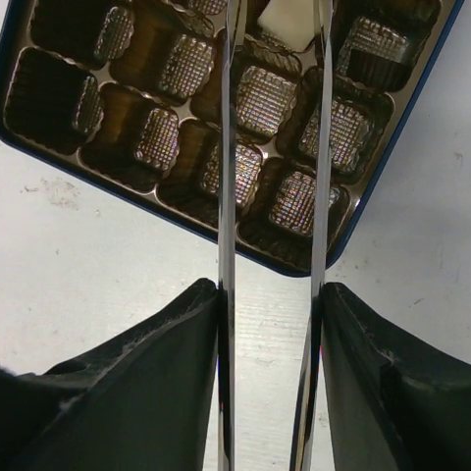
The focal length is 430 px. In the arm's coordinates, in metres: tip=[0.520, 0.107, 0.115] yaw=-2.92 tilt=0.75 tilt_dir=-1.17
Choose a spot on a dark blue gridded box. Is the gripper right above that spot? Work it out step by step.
Dark blue gridded box: pixel (102, 92)
Where the gripper would land: (286, 262)
Offset right in the image ≈ -0.088 m
Offset up in the image ≈ 0.077 m
Image right, in the arm's axes = (cos(yaw), sin(yaw)) = (cos(-2.92), sin(-2.92)) = (-0.976, -0.220)
Image up, in the arm's axes = (-sin(yaw), cos(yaw)) = (0.220, -0.976)
Move = offset right × image right + offset up × image up = -0.088 × (-0.976, -0.220) + 0.077 × (0.220, -0.976) = (0.103, -0.056) m
Target = tip + move = (0.520, 0.107) + (0.103, -0.056) = (0.623, 0.051) m
Length of the move = √(0.103² + (-0.056)²) = 0.117 m
Lined up (within 0.02 m)? 0.117 ≥ 0.02, so no
